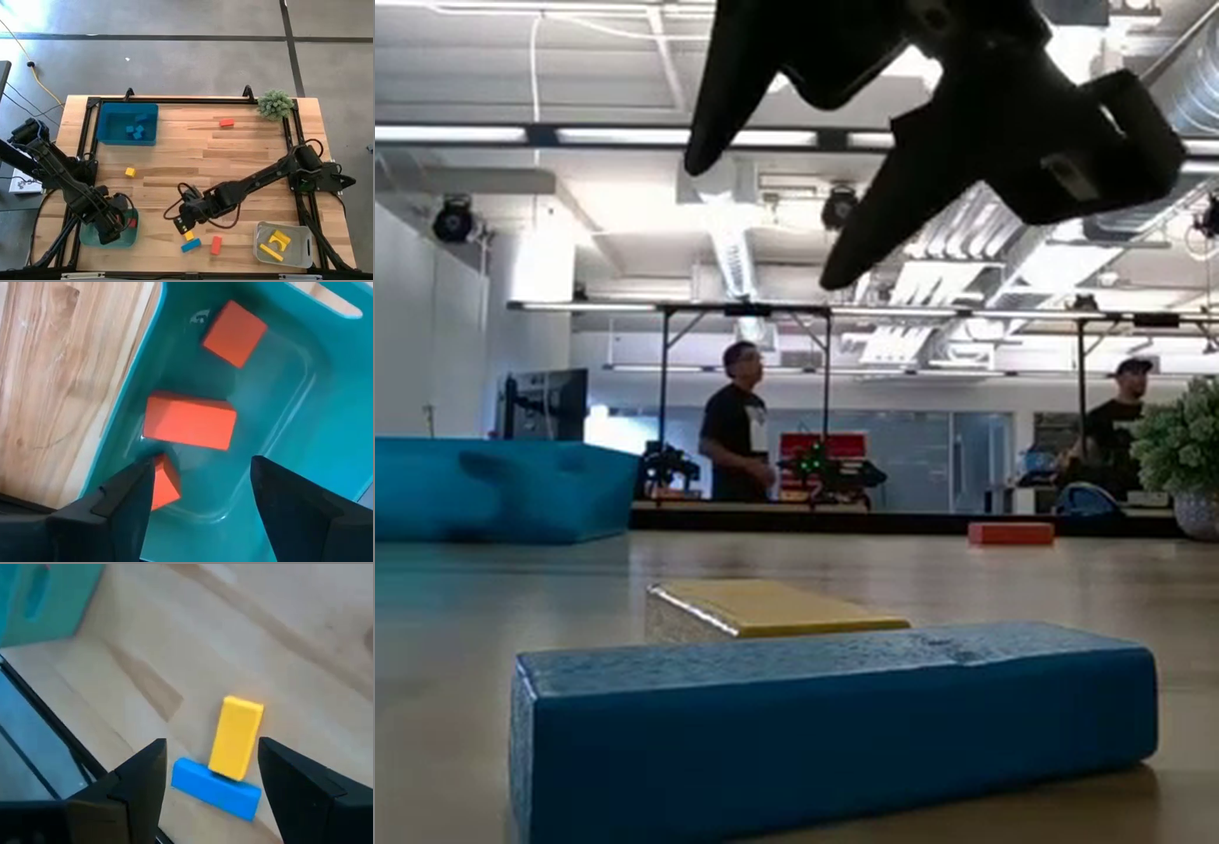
end effector line-up move for the teal bin seen at (338, 398): right 10 cm and up 1 cm
